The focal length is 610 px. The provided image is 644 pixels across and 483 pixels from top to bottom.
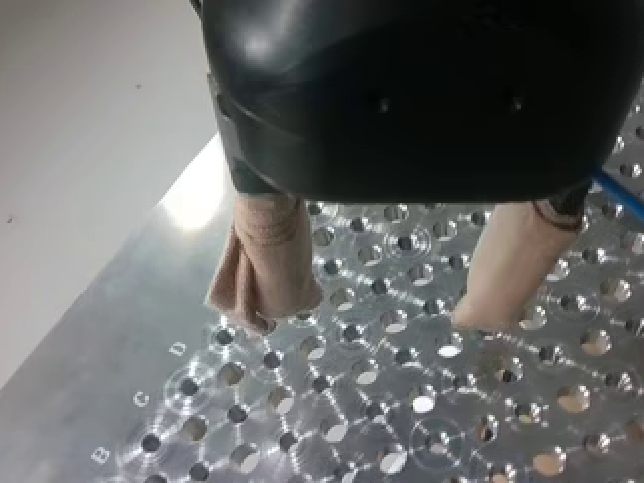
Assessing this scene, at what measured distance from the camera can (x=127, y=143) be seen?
1276mm

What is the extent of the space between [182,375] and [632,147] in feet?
0.593

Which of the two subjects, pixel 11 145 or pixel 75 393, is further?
pixel 11 145

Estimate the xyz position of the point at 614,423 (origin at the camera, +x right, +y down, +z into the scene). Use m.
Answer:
(0.083, 0.052, 0.169)

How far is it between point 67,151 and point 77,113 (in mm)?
111

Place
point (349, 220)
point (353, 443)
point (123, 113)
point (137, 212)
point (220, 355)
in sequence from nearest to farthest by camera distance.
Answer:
point (353, 443) → point (220, 355) → point (349, 220) → point (137, 212) → point (123, 113)

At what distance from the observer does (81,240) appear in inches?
45.36

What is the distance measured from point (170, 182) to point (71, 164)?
236mm

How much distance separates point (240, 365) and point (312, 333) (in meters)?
0.026

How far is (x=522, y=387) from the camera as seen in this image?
18.0 cm

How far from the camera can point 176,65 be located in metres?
1.399

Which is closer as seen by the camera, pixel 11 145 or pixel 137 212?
pixel 137 212

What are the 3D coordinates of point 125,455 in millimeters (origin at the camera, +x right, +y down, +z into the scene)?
(-61, 67, 194)

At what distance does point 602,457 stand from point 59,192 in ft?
4.047

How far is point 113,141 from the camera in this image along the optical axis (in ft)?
4.225

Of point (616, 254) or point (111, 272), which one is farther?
point (111, 272)

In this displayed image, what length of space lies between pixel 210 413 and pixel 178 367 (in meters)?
0.021

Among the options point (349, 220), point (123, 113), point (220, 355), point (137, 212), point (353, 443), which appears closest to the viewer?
point (353, 443)

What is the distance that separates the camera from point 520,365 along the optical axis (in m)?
0.185

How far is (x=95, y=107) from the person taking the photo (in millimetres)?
1364

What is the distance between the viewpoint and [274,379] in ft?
0.650

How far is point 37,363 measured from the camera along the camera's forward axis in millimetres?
220

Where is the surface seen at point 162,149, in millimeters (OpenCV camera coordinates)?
(-317, -181, 1245)
